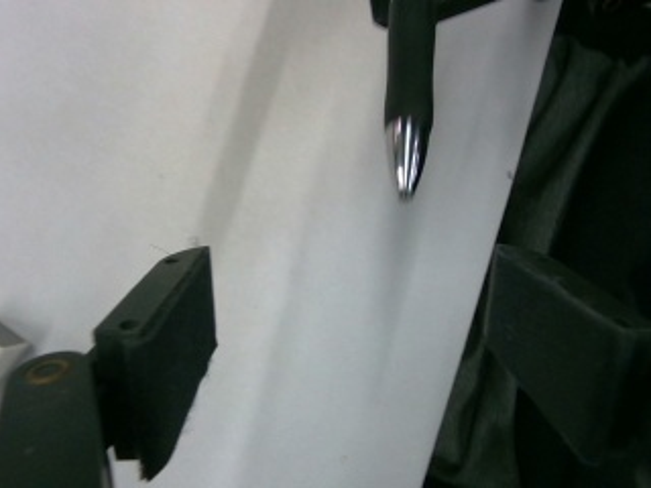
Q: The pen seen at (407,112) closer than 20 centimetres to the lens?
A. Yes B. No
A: A
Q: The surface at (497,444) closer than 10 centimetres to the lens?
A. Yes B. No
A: B
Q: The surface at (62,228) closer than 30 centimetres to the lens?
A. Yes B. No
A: A
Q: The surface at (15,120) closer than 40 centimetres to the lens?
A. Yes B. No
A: A
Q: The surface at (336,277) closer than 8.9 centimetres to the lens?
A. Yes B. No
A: B
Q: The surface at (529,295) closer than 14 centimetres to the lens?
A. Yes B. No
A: A
